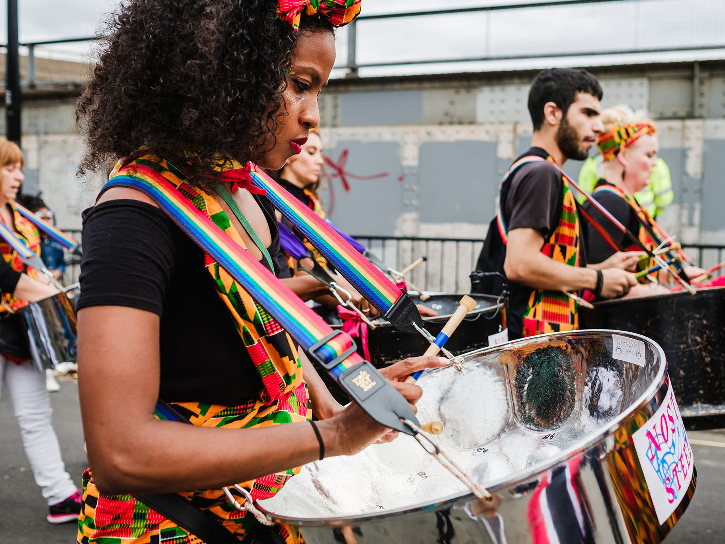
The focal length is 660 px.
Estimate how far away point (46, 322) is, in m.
2.857
